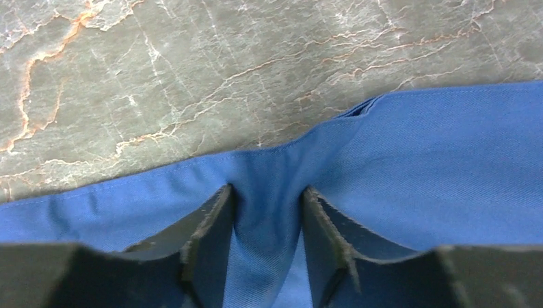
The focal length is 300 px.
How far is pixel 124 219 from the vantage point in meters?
0.16

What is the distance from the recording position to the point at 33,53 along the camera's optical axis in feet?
0.49

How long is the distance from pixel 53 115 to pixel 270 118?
0.11 m

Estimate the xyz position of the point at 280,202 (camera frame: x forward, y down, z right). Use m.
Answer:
(0.150, 0.024, 0.005)

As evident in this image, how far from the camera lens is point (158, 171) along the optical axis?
6.08 inches

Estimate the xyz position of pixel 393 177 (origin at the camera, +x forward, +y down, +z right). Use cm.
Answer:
(14.7, 1.2, 6.1)

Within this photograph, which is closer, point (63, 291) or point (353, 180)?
point (63, 291)

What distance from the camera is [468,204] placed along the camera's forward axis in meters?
0.15

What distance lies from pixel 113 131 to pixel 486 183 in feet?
0.63

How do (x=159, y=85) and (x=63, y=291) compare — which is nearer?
(x=63, y=291)

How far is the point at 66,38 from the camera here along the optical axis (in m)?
0.15

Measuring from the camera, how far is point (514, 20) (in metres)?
0.14

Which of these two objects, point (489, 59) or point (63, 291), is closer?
point (63, 291)

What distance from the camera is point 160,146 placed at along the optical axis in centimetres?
15.4

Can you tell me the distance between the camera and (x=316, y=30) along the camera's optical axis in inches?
5.78

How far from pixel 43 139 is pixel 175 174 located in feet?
0.24

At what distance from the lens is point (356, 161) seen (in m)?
0.15

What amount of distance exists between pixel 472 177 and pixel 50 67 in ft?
0.72

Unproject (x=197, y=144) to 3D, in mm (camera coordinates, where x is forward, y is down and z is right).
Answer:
(153, -5, -38)

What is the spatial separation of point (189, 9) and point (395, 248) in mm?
140

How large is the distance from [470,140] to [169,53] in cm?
15.6
